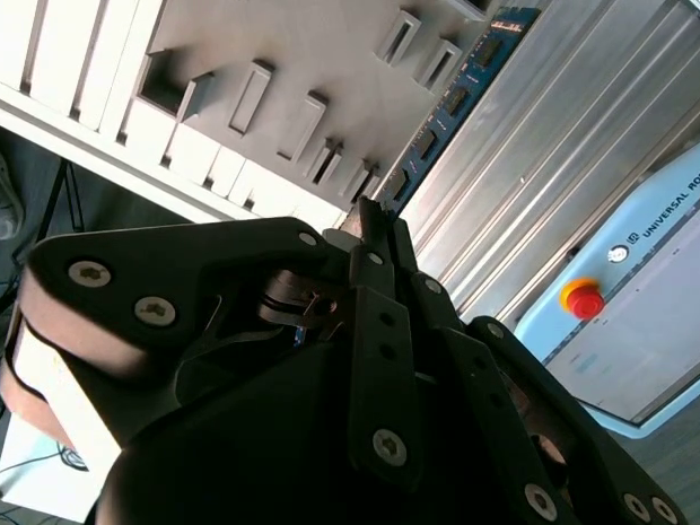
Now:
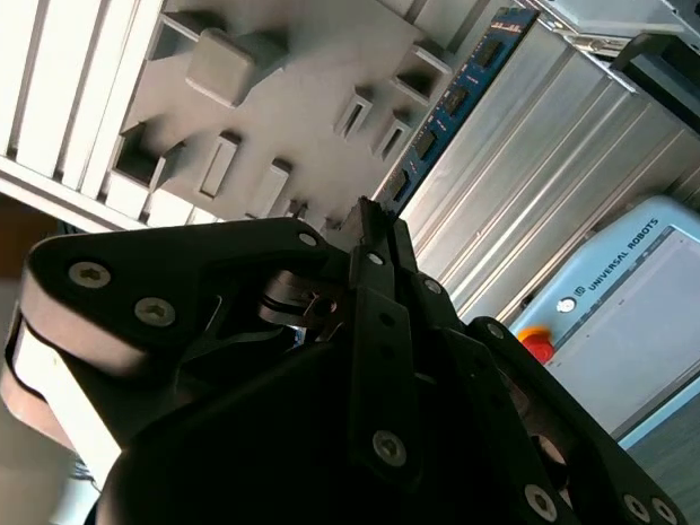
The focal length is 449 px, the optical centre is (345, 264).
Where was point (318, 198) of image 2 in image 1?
[355, 136]
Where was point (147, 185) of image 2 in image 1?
[174, 115]
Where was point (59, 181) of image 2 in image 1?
[76, 119]
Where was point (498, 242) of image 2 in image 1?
[544, 187]
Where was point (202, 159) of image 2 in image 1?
[232, 91]
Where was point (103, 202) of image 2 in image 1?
[123, 143]
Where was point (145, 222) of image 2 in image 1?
[167, 166]
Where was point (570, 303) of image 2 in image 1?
[622, 251]
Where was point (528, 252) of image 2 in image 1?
[576, 199]
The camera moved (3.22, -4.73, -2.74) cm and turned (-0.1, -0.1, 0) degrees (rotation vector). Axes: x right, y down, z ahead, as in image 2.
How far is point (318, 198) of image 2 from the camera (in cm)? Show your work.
Same point in image 1: (355, 136)
Lens distortion: small
Corrected for the turn = (355, 136) rotated by (0.1, 0.1, 0) degrees = (356, 135)
Shift in y = 135 - 198 = -63 px
Pixels from centre = 135 - 264 = -129 px
Depth = (focal length × move down - pixels from centre × move ahead) / shift = (449 × (-4.73) - (-129) × (-2.74)) / (-63) = (-2123.77 - 353.46) / (-63) = -2477.23 / (-63) = 39.3 cm
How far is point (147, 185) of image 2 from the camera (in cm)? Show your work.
Same point in image 1: (174, 115)
Lens distortion: small
Corrected for the turn = (174, 115) rotated by (0.1, 0.1, 0) degrees = (175, 114)
Shift in y = 114 - 185 = -71 px
Pixels from centre = 114 - 264 = -150 px
Depth = (focal length × move down - pixels from centre × move ahead) / shift = (449 × (-4.73) - (-150) × (-2.74)) / (-71) = (-2123.77 - 411) / (-71) = -2534.77 / (-71) = 35.7 cm
